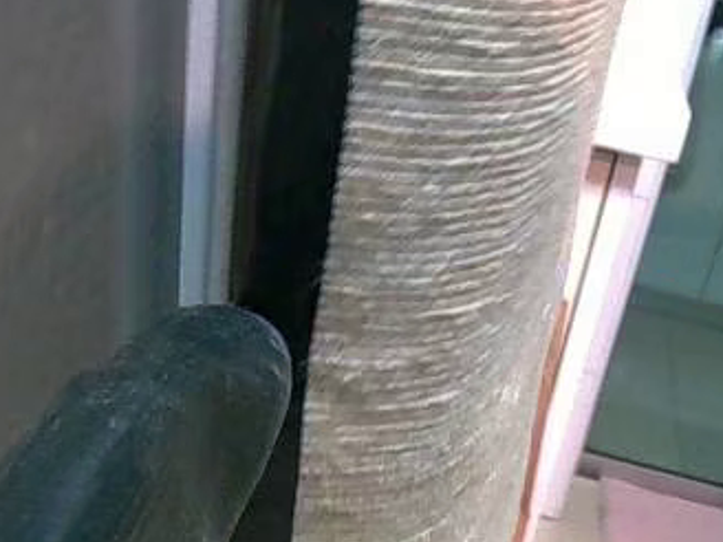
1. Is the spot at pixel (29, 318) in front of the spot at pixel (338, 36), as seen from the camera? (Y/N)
N.
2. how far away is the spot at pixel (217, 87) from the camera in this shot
Roughly 11 cm from the viewpoint.
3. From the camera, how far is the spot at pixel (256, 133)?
10 cm.
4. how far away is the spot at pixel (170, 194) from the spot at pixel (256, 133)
It comes to 2 cm.
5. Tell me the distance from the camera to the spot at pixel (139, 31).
Roughly 11 cm.
